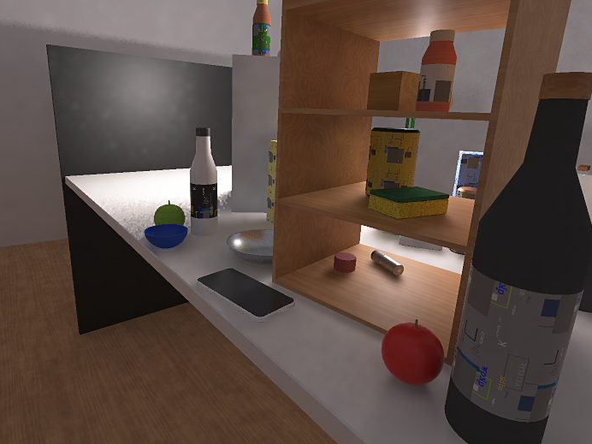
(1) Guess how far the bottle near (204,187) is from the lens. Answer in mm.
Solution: ~761 mm.
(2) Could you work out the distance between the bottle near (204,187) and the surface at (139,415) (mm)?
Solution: ~868 mm.
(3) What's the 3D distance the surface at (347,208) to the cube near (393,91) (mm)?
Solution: ~202 mm.
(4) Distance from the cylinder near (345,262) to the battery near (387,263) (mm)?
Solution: ~76 mm.
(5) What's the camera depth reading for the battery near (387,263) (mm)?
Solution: ~644 mm.
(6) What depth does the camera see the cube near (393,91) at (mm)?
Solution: ~562 mm.
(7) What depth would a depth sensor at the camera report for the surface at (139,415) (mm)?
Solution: ~1175 mm.
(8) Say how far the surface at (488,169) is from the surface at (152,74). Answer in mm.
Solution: ~1473 mm.
